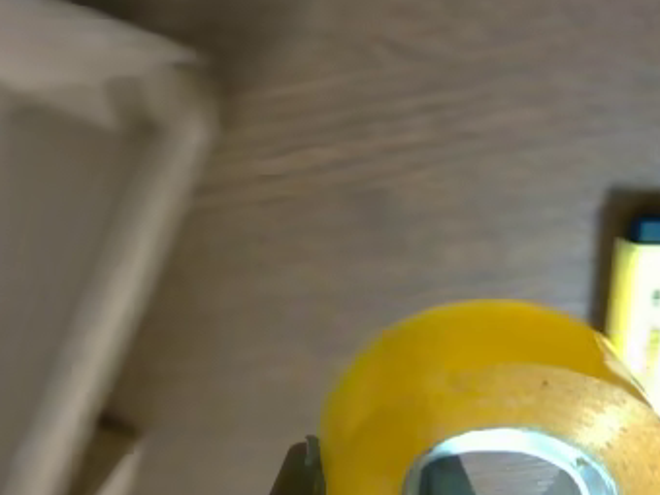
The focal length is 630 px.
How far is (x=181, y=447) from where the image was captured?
239 mm

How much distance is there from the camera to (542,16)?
0.609 feet

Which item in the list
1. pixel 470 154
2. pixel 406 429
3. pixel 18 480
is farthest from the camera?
pixel 18 480

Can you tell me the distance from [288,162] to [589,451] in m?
0.143

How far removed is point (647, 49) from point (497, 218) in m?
0.069

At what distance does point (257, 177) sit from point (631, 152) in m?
0.121

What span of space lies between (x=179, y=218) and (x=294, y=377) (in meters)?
0.068

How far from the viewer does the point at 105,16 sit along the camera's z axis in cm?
20.1

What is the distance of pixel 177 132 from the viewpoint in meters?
0.208

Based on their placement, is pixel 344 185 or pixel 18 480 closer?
pixel 344 185

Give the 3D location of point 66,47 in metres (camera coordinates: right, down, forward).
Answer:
(-0.083, -0.063, 0.205)

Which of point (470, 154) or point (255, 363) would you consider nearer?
point (470, 154)

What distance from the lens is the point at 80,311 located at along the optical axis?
8.99 inches

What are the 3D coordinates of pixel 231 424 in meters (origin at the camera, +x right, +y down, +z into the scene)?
(-0.035, 0.064, 0.234)

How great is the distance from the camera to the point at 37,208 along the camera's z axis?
0.220 m

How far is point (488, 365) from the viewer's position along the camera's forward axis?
0.265 ft

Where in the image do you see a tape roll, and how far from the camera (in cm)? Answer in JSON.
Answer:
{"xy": [509, 418], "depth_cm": 8.2}

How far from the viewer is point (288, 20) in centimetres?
19.5
